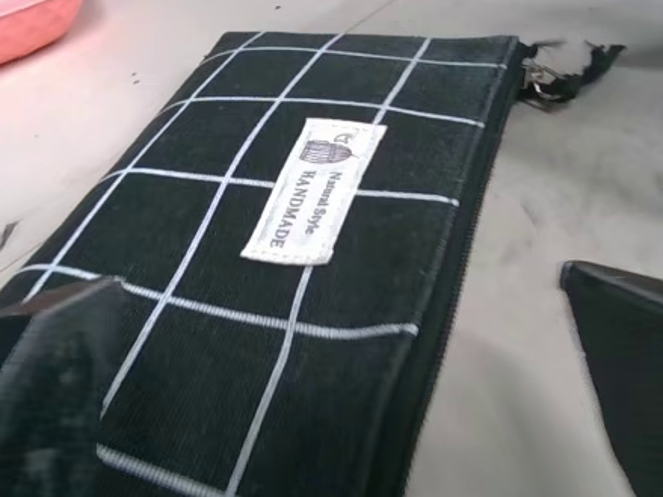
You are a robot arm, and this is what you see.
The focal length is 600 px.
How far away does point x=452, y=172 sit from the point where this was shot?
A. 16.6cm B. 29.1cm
A. 16.6cm
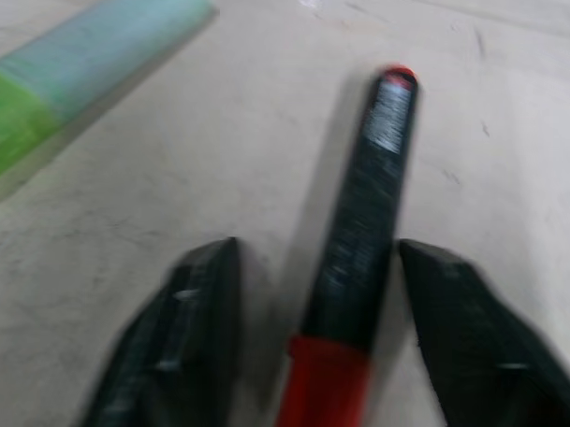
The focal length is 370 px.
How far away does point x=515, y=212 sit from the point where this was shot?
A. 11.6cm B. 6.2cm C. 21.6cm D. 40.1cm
A. 11.6cm
